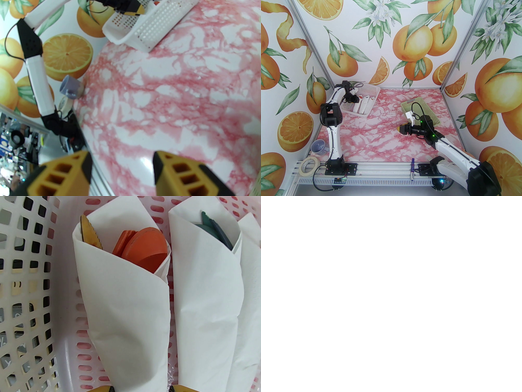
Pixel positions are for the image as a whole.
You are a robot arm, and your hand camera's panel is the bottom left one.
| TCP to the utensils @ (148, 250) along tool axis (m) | 0.03 |
